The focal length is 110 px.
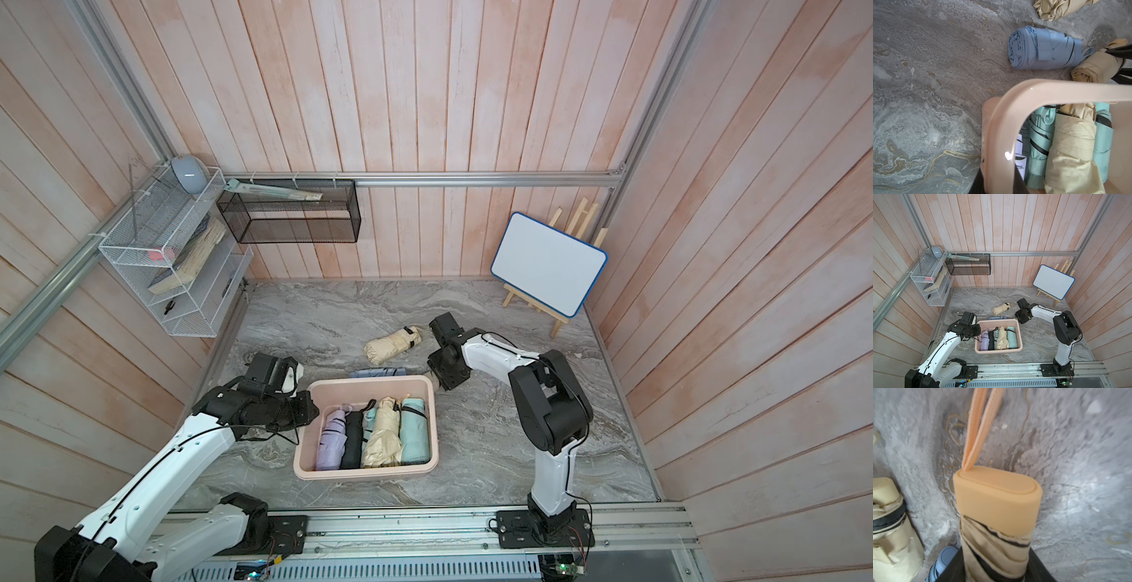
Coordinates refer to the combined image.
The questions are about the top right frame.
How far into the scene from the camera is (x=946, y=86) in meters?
0.167

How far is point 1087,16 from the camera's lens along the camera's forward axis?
10.32 inches

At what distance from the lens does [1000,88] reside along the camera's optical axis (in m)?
0.200

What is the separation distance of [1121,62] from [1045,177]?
0.233 meters

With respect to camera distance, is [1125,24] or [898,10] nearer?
[898,10]

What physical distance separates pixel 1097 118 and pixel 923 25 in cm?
30.6

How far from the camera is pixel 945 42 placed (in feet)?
0.528

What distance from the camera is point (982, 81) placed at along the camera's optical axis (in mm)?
187

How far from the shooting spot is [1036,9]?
0.696ft

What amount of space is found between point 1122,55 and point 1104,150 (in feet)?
0.525

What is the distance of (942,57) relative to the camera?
0.161m

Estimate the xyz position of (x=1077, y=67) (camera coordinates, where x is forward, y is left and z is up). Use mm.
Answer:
(216, -143, 53)

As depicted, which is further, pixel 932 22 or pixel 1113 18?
pixel 1113 18

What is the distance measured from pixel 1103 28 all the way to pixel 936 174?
47.1 cm

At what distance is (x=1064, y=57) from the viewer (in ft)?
0.656

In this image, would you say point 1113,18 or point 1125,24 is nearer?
point 1113,18

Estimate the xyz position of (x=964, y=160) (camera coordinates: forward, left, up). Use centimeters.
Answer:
(18.8, 6.8, -10.6)
